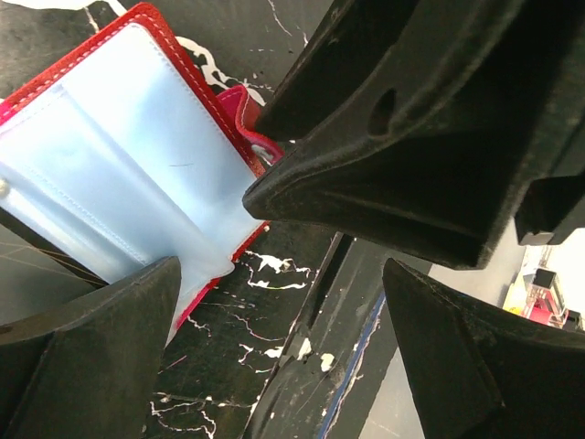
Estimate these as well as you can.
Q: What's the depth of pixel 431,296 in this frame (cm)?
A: 10.2
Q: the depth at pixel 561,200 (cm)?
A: 8.9
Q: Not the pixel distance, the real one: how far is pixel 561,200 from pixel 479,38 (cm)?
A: 6.9
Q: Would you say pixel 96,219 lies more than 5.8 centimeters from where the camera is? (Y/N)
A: Y
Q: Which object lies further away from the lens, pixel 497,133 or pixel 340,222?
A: pixel 340,222
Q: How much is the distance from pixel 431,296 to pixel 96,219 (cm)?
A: 11.3
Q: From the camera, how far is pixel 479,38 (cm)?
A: 4.2
